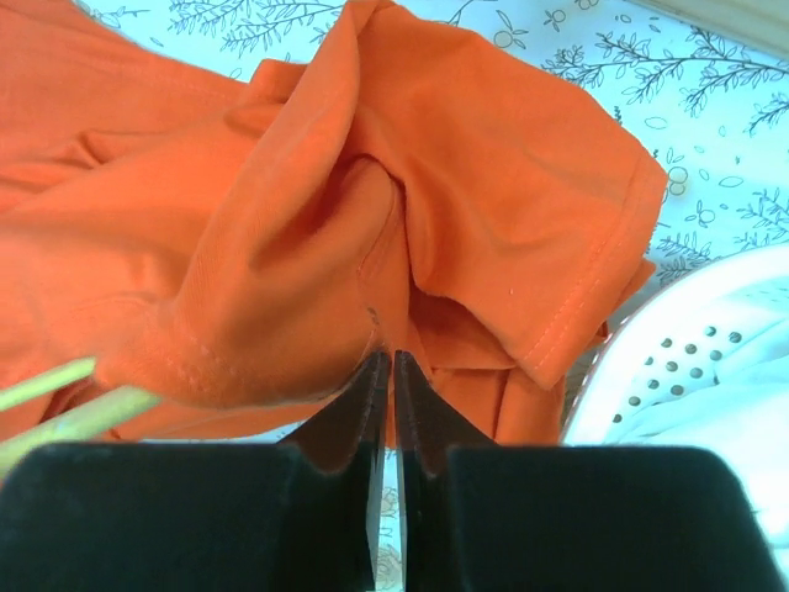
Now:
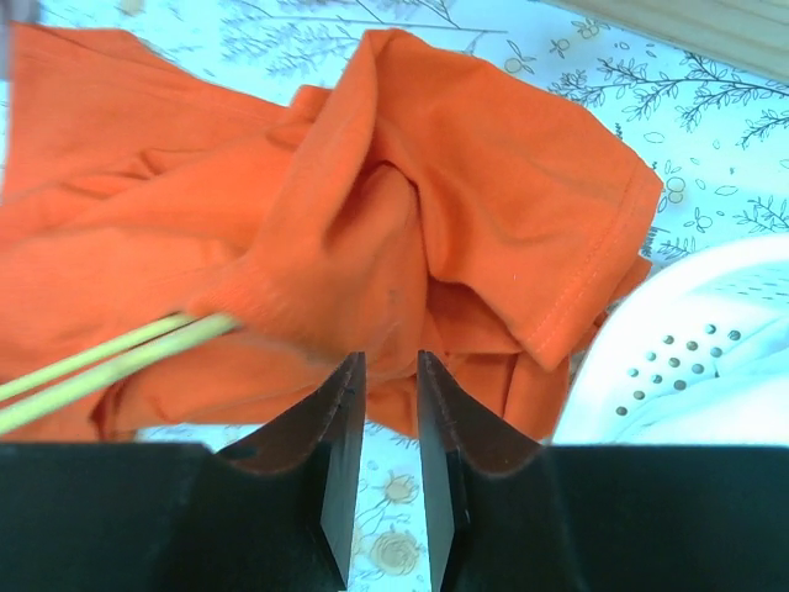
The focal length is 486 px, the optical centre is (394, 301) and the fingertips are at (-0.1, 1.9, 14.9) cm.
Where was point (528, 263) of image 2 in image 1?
[525, 272]
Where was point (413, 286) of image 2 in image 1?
[394, 298]
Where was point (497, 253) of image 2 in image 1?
[490, 261]
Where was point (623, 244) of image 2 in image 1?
[627, 247]
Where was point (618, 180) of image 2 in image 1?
[621, 174]
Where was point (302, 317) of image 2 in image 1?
[247, 368]
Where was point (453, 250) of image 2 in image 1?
[440, 258]
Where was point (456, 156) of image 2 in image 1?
[444, 146]
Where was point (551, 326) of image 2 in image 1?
[550, 341]
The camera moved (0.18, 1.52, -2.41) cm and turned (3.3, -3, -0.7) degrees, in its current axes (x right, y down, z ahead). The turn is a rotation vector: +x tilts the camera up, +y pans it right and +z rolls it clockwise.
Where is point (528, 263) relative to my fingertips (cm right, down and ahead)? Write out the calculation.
In image 1: (525, 272)
Lens distortion: small
Without the rotation = (525, 272) rotated by (-3.3, 3, 0.7) degrees = (553, 302)
Parallax in y = 302 − 263 = 39 px
Pixels from centre = 302 − 301 = 1 px
Depth = (focal length × move down − pixels from centre × move ahead) ÷ parallax = (486 × 1.52 − 1 × (-2.41)) ÷ 39 = (738.72 − (-2.41)) ÷ 39 = 741.13 ÷ 39 = 19.0 cm
Right of the camera = (x − centre x) × depth ÷ focal length = (528 − 394) × 19.0 ÷ 486 = 5.2 cm
Down from the camera = (y − centre y) × depth ÷ focal length = (263 − 301) × 19.0 ÷ 486 = -1.5 cm
Offset = (right, down, depth) − fingertips = (5.2, -1.5, 19.0) − (-0.1, 1.9, 14.9) = (5.3, -3.4, 4.1) cm
Between the fingers? no
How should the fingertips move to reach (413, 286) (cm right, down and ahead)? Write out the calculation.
In image 1: (394, 298)
Lens distortion: small
Without the rotation = (394, 298) rotated by (-3.3, 3, 0.7) degrees = (419, 326)
Parallax in y = 326 − 286 = 40 px
Pixels from centre = 326 − 301 = 25 px
Depth = (focal length × move down − pixels from centre × move ahead) ÷ parallax = (486 × 1.52 − 25 × (-2.41)) ÷ 40 = (738.72 − (-60.25)) ÷ 40 = 798.97 ÷ 40 = 20.0 cm
Right of the camera = (x − centre x) × depth ÷ focal length = (413 − 394) × 20.0 ÷ 486 = 0.8 cm
Down from the camera = (y − centre y) × depth ÷ focal length = (286 − 301) × 20.0 ÷ 486 = -0.6 cm
Offset = (right, down, depth) − fingertips = (0.8, -0.6, 20.0) − (-0.1, 1.9, 14.9) = (0.9, -2.5, 5.1) cm
Between the fingers? no
